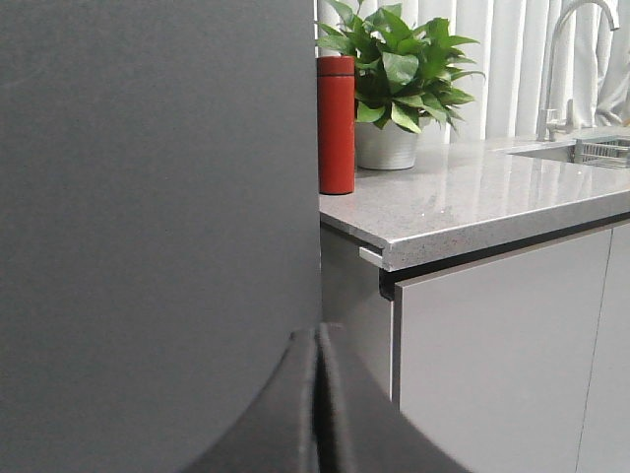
pixel column 426, row 415 camera distance: 764 mm
Euclidean pixel column 426, row 415–pixel column 454, row 423: 73 mm
camera-to-pixel column 166, row 111 distance: 434 mm
pixel column 495, row 112 vs pixel column 454, row 423 nearer: Pixel column 454, row 423
measured depth of pixel column 598, row 371: 1009 mm
pixel column 378, row 127 depth estimate: 1119 mm
